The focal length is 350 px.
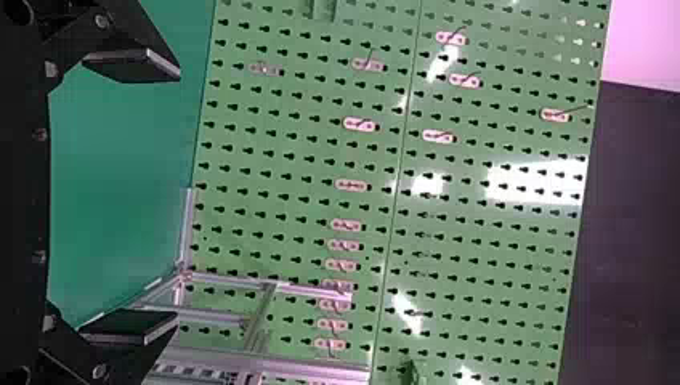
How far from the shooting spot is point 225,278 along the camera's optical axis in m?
0.823

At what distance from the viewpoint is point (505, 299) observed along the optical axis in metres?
0.889

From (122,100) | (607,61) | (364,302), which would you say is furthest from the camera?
(607,61)

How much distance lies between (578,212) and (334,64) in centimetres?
73.6

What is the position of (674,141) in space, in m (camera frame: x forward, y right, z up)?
(0.990, 0.966, 0.153)

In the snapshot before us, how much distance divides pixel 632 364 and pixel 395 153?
0.931m

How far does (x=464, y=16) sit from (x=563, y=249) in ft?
2.141

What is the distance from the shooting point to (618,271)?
3.223ft

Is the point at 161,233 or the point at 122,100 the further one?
the point at 161,233

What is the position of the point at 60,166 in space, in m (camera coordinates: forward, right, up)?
(0.410, -0.334, 0.035)

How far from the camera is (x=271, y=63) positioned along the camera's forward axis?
84.0cm

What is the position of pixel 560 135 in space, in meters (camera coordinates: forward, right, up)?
(0.890, 0.574, 0.154)

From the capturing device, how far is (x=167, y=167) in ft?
2.294

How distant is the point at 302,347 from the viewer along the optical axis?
85.7 centimetres

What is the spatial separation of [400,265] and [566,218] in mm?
456

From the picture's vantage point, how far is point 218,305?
2.765ft

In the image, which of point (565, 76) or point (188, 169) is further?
point (565, 76)

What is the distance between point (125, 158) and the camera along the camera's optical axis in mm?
544

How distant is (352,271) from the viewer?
0.861 metres

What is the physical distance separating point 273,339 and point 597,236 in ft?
3.071

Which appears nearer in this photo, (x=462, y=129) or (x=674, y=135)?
(x=462, y=129)

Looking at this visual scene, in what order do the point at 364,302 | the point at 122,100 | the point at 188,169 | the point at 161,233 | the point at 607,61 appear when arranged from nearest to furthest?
the point at 122,100 → the point at 161,233 → the point at 188,169 → the point at 364,302 → the point at 607,61

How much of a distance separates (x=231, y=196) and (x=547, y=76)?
0.858m
